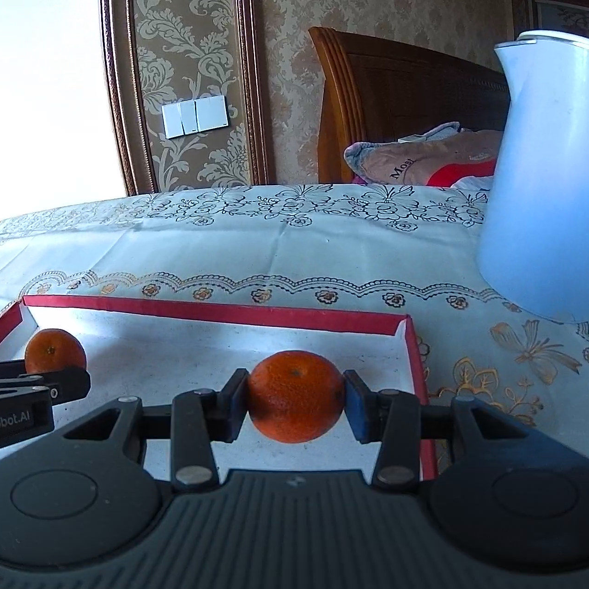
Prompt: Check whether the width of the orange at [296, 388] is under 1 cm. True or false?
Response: False

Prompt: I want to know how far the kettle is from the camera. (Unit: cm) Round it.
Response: Roughly 20 cm

